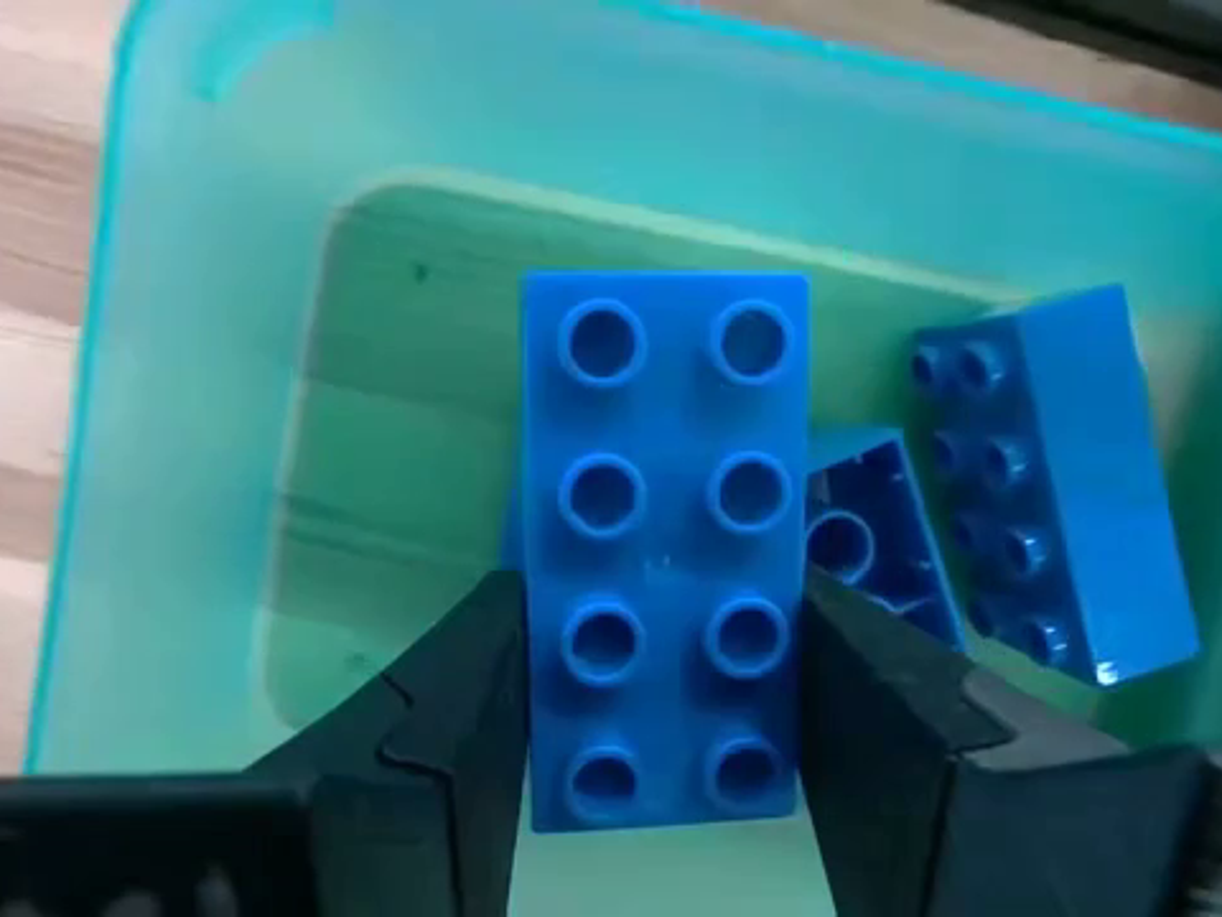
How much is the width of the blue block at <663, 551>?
I'd say 3.1 centimeters.
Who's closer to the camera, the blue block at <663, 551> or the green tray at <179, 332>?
The blue block.
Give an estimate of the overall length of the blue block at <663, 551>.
around 6.1 centimeters
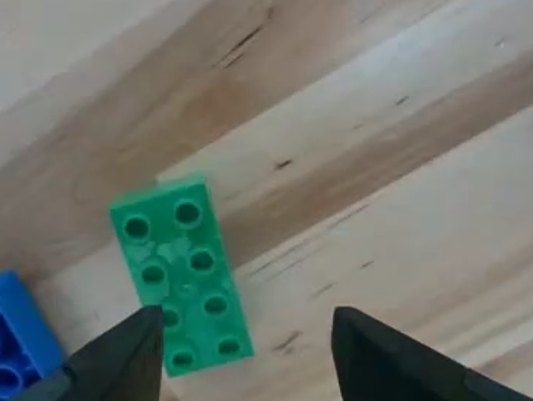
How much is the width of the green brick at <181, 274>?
I'd say 3.0 centimeters.
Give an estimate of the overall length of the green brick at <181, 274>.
around 6.2 centimeters
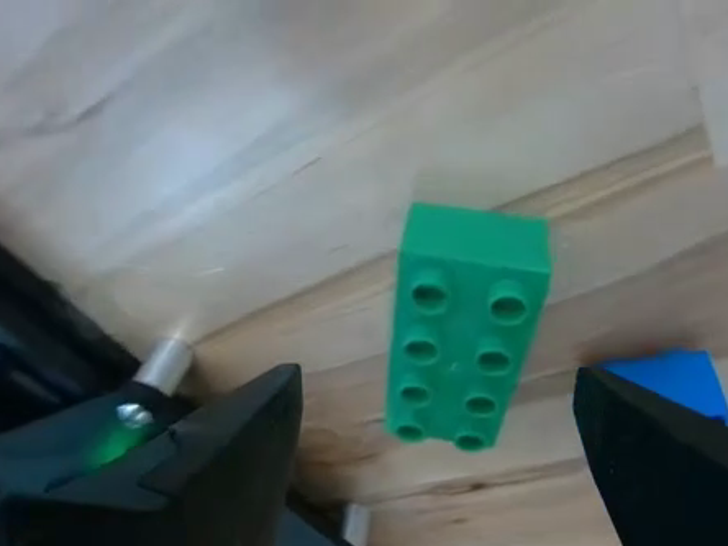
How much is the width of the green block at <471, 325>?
I'd say 3.1 centimeters.
